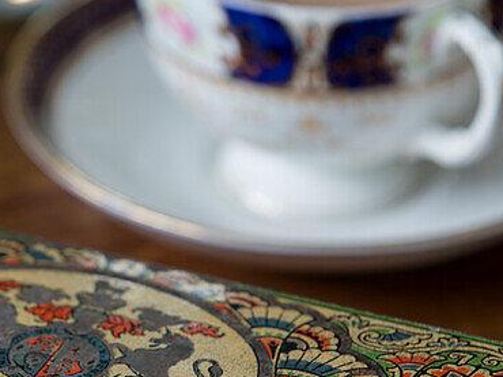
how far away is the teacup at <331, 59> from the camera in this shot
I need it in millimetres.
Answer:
Its depth is about 584 millimetres.
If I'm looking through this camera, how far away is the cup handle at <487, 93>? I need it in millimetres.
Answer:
Looks like 595 millimetres.
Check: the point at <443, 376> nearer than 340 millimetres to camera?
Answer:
No.
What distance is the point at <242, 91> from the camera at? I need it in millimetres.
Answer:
Roughly 596 millimetres from the viewpoint.
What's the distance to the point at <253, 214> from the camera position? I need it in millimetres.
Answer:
619 millimetres, roughly.
